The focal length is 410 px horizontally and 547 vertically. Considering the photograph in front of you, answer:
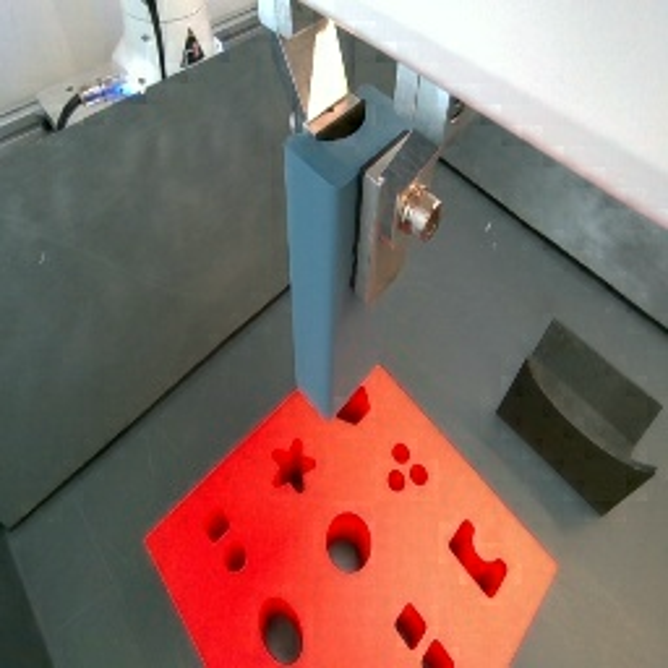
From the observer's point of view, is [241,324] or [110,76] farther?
[110,76]

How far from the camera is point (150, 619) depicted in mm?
330

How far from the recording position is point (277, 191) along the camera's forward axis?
19.02 inches

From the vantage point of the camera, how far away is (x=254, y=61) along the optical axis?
456 millimetres

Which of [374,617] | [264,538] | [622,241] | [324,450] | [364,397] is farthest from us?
[622,241]

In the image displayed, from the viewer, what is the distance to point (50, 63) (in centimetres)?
64.0

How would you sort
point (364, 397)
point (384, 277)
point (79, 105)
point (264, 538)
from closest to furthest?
point (384, 277), point (264, 538), point (364, 397), point (79, 105)

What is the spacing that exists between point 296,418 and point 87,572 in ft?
0.662

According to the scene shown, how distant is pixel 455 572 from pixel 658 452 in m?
0.274

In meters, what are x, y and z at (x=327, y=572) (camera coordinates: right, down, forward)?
(0.001, 0.133, 0.306)

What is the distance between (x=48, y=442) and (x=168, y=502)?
0.110 m

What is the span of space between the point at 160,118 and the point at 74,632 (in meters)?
0.350

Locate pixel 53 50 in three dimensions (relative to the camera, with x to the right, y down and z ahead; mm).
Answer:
(-428, -337, 635)

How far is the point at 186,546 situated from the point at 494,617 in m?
0.233

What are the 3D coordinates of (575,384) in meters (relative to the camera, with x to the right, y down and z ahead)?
(0.271, 0.039, 0.440)

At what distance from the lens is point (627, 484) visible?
0.350 m

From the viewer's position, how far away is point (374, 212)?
0.118 metres

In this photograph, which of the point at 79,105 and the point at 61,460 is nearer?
the point at 61,460

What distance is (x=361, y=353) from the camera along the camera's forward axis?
0.186 m

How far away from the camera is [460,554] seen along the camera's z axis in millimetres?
340

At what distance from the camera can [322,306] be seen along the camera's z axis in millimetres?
153

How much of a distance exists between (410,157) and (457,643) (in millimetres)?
277

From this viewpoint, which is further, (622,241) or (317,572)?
(622,241)
